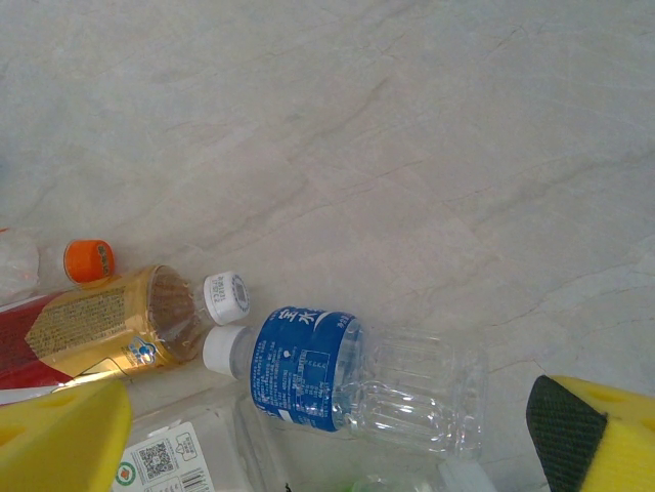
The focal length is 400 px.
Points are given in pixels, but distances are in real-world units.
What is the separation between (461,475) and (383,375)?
0.219 ft

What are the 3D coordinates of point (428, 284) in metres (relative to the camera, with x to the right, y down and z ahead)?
(0.068, 0.024, 0.260)

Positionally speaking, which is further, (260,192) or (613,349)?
(260,192)

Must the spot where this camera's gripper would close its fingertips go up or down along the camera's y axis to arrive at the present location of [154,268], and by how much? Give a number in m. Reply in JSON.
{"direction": "up", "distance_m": 0.023}

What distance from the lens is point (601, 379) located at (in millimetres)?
231

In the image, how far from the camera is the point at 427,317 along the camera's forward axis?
0.256m

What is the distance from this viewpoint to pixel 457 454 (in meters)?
0.185

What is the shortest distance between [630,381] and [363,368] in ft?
0.522

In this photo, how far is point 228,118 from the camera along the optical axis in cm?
31.4

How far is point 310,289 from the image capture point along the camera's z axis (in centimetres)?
27.3

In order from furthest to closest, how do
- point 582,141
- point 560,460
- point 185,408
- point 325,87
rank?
point 325,87, point 582,141, point 185,408, point 560,460

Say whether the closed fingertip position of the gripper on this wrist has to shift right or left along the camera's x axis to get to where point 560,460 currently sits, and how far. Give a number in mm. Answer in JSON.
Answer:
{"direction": "right", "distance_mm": 48}

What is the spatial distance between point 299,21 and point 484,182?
0.196m

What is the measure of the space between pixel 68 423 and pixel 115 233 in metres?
0.268

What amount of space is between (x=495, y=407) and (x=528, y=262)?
9.1 cm

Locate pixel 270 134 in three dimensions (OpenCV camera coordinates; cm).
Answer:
(-3.9, -8.5, 30.4)

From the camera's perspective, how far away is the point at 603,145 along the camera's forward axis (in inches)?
10.18

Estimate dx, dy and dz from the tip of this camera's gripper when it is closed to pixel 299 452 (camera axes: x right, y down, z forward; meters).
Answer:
(-0.016, 0.094, 0.159)

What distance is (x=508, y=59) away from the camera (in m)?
0.282

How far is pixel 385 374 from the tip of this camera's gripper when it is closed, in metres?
0.112

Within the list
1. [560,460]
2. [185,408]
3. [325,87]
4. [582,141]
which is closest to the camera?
[560,460]

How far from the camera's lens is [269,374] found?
208 millimetres

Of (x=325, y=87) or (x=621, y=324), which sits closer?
(x=621, y=324)

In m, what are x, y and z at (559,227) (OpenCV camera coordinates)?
(0.150, -0.013, 0.253)

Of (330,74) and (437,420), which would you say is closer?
(437,420)

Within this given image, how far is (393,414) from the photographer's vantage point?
0.192 m

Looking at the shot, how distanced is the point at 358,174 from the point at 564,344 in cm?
16.8
